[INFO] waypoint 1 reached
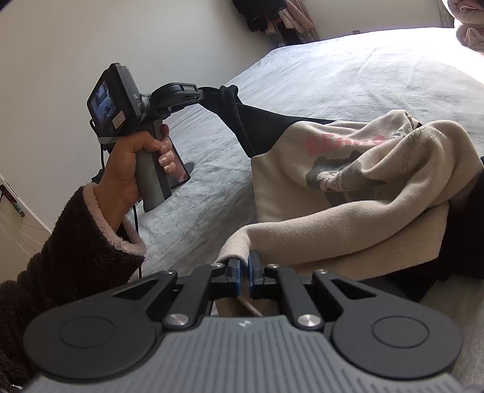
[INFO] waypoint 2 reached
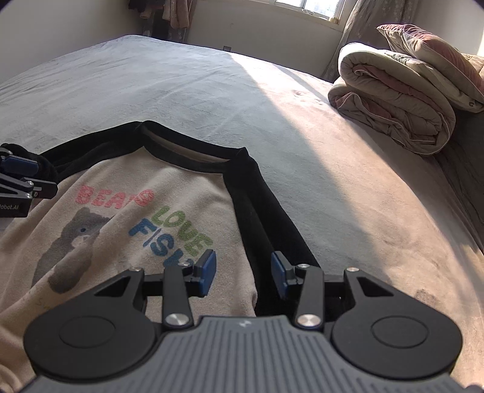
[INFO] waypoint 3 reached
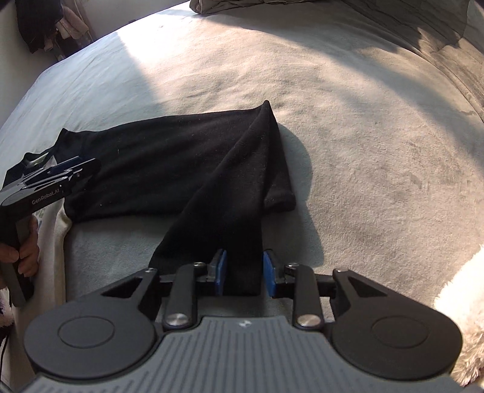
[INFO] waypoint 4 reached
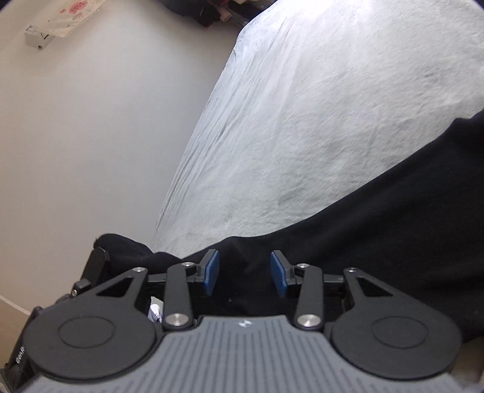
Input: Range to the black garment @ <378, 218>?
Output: 14.0 cm or so.
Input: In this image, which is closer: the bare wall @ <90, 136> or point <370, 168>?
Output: That's point <370, 168>.
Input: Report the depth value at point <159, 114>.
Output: Estimated at 150.8 cm.
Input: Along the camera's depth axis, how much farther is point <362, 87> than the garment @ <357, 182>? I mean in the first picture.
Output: Depth difference is 25.8 cm.
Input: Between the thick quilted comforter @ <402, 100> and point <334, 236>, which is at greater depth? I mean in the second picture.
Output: That's the thick quilted comforter @ <402, 100>.
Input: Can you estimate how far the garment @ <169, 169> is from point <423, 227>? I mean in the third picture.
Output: Estimated: 24.0 cm.
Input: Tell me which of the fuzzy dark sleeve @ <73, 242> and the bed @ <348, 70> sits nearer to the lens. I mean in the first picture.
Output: That's the fuzzy dark sleeve.
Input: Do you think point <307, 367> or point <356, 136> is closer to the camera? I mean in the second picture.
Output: That's point <307, 367>.
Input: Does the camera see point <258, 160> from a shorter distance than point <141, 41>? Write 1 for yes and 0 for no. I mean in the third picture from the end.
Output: 1
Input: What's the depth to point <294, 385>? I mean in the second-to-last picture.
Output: I'd say 3.5 cm.
